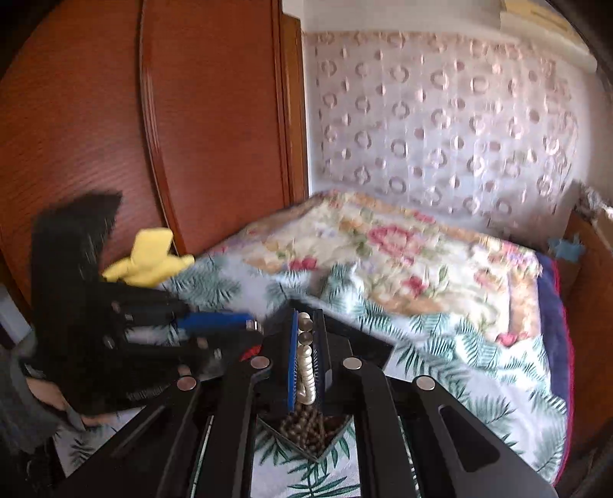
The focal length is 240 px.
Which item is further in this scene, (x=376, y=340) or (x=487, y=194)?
(x=487, y=194)

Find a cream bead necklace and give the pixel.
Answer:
(307,368)

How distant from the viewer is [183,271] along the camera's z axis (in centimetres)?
41.7

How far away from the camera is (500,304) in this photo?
0.62 metres

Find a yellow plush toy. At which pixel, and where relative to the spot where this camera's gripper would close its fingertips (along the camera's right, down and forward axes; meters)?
[151,259], offset (-0.427, -0.035, 0.427)

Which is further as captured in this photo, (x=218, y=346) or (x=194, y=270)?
(x=194, y=270)

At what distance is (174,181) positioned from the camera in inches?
30.33

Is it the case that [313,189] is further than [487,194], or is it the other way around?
[313,189]

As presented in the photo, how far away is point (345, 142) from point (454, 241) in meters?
1.37

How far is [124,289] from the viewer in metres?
0.15

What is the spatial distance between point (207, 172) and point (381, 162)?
4.834ft

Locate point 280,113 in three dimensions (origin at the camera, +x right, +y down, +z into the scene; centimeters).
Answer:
(-13.0, -75.8, 106.6)

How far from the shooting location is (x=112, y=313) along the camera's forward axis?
11.9 centimetres

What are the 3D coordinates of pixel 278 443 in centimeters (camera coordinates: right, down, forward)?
(-2.6, 17.9, 17.5)

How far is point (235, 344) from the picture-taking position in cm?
15.0

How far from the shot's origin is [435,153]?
58.73 inches

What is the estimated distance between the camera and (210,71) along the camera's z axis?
26.62 inches

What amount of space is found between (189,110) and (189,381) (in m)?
0.97

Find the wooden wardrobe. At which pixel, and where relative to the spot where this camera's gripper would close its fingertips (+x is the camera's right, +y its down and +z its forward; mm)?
[153,115], offset (-531, -537, 454)
